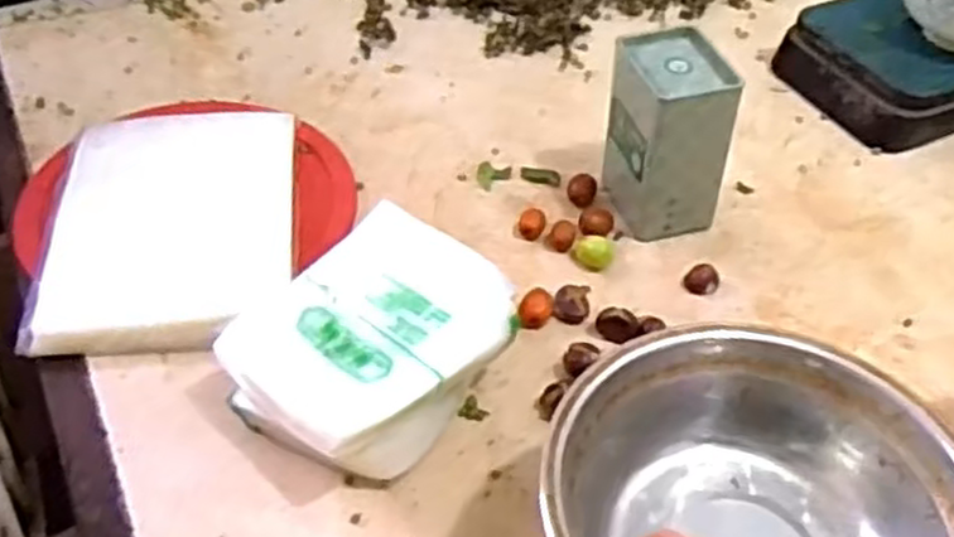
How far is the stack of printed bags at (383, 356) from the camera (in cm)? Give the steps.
Endpoints: (444, 233), (285, 444)
Actual span ~ 14.8 cm
Span in pixels = sqrt((444 - 285)**2 + (444 - 233)**2) = 264 px
Focal length ~ 970 px
Distance = focal length * actual span / span in pixels = 970 * 14.8 / 264 = 54.4 cm
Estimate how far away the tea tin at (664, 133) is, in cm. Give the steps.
Endpoints: (684, 27), (661, 239)
Actual span ~ 14.7 cm
Span in pixels = sqrt((684 - 661)**2 + (239 - 27)**2) = 213 px
Distance = focal length * actual span / span in pixels = 970 * 14.7 / 213 = 66.9 cm
